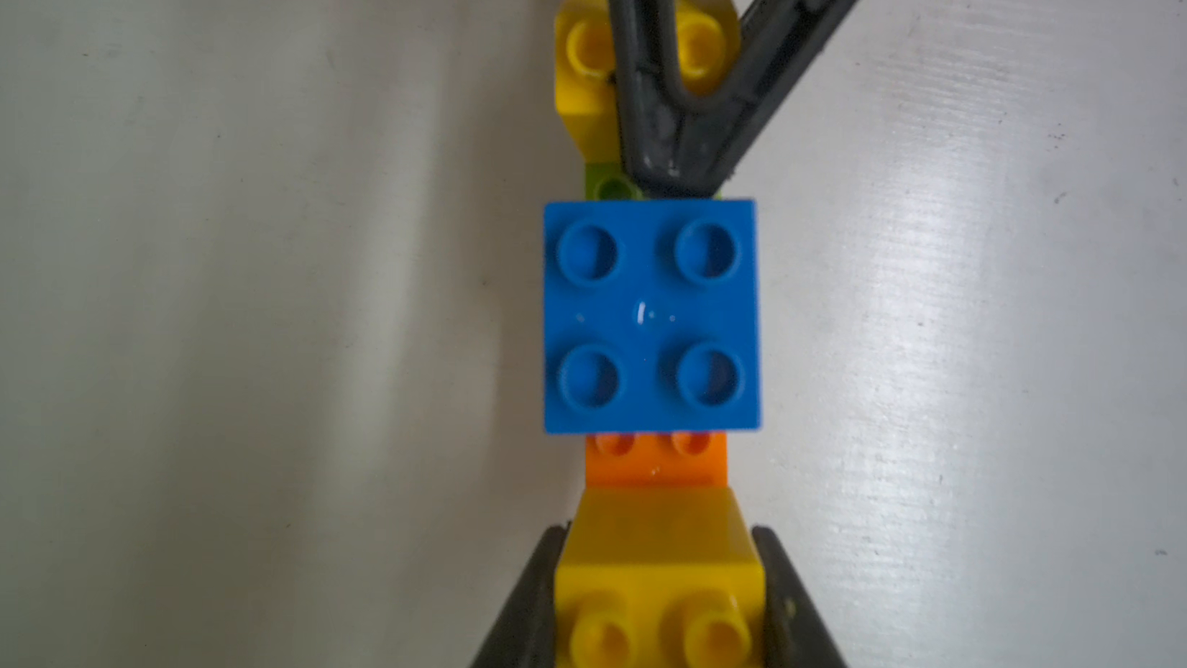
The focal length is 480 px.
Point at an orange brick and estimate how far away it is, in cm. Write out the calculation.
Location: (655, 459)
Edge pixels: (587, 462), (726, 459)
Apparent size = √((726 - 587)² + (462 - 459)²) = 139 px
True size ≈ 2.9 cm
Distance = focal length · true size / apparent size = 480 · 2.9 / 139 = 10.0 cm
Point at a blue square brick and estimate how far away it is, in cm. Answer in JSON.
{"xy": [650, 315], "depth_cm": 7.4}
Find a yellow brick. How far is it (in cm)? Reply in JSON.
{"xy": [661, 597], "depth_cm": 7.3}
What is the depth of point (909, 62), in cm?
17.0
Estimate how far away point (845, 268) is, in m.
0.165
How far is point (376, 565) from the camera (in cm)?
15.8
